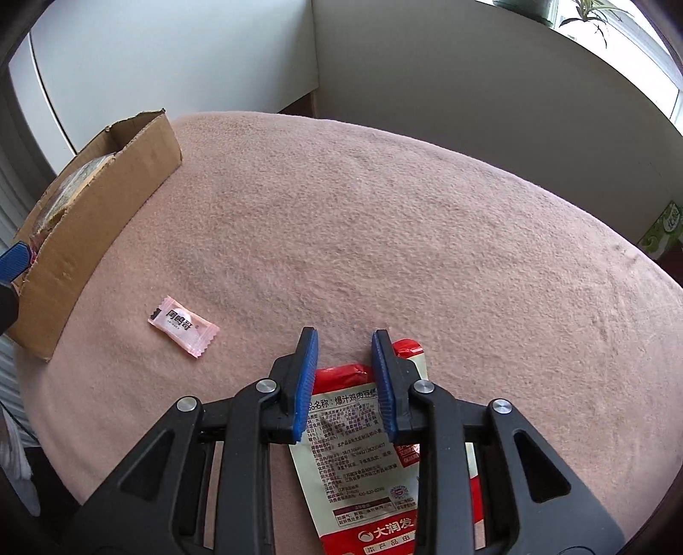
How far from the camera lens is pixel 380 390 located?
0.092 m

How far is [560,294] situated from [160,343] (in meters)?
0.258

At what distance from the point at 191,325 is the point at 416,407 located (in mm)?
125

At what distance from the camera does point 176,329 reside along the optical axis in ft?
0.422

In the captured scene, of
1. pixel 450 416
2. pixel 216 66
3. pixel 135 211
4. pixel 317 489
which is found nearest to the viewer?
pixel 450 416

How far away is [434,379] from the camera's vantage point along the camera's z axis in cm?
11.5

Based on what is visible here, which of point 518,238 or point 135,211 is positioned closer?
point 518,238

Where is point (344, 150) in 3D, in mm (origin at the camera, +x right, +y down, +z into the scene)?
(1, -103, 211)

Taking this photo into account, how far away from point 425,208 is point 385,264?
0.056 metres

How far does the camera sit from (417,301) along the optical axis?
13.8 cm

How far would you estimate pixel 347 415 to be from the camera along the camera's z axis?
10.7cm

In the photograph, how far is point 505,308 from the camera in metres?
0.132

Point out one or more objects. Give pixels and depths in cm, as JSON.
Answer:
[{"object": "pink candy", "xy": [184, 326], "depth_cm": 13.0}, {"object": "red-and-white packet", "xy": [354, 460], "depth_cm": 9.3}]

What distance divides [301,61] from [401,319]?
0.688 m

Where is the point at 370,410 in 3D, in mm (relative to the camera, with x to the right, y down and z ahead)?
(13, 65, 108)

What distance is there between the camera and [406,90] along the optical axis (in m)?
0.534

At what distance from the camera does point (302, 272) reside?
5.89 inches

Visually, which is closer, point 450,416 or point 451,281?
point 450,416
